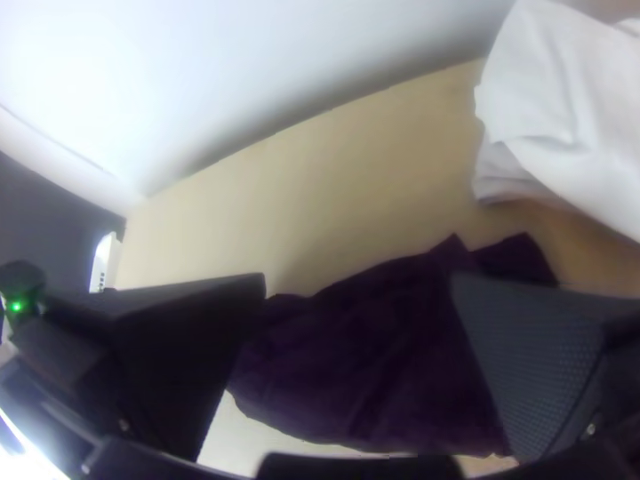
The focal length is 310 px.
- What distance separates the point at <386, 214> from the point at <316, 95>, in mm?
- About 430 millimetres.
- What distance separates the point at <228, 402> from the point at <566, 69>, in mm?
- About 494 millimetres.
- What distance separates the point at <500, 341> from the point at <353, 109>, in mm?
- About 348 millimetres.
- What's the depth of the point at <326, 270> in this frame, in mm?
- Close to 315 millimetres.
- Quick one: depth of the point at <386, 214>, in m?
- Roughly 0.291 metres from the viewpoint.
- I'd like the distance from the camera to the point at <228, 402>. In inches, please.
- Close to 13.6 inches.
